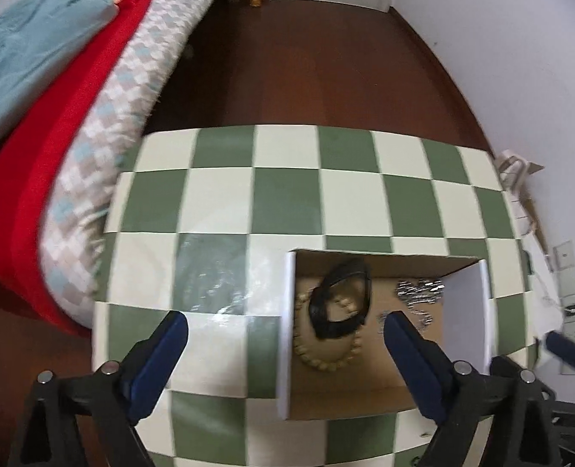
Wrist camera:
The spot at pixel (137, 226) is how far from the camera? Tell me briefly.
=> 24.8 centimetres or so.
whether the spot at pixel (156, 124) is farther from the viewer than the spot at pixel (72, 150)
Write 1 for yes and 0 for no.
=> 1
How far does the camera sit from the spot at pixel (462, 246)? Tell me briefly.
=> 26.2 centimetres.
Please tell me the depth of the spot at pixel (448, 127) as seen from the camera. Tell me briefly.
=> Depth: 94.3 centimetres.
What's the distance to the spot at pixel (250, 358) from the camera position? Tell me briefly.
=> Roughly 21.2 centimetres.
